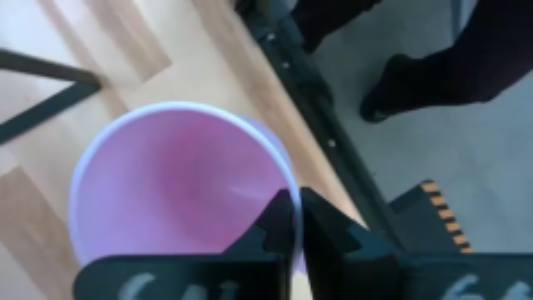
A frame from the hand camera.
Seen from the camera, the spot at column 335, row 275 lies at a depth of 0.062 m.
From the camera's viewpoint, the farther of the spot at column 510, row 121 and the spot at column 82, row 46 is the spot at column 510, row 121.
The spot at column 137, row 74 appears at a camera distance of 0.183 m.
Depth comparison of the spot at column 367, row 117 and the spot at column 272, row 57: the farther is the spot at column 367, row 117.
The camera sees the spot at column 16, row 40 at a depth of 0.179 m.
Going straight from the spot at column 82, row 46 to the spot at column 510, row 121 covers 1.369 m.
